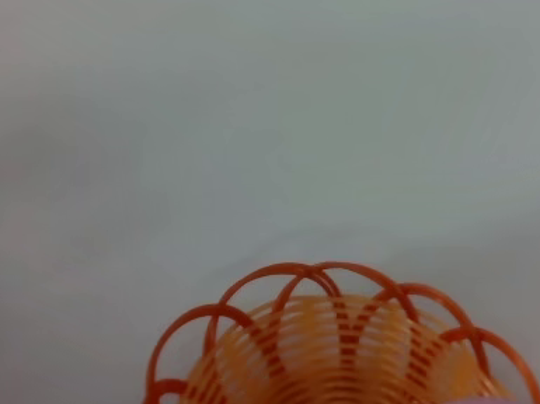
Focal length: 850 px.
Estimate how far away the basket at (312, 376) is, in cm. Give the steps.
Physical span ≈ 12.9 cm
Edges: (149, 365), (526, 365)
Apparent span = 526 - 149 = 377 px
Distance from the camera = focal length · physical span / apparent span = 850 · 12.9 / 377 = 29.1 cm
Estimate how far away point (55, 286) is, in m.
0.330
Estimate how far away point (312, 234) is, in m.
0.335
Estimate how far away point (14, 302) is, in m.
0.327
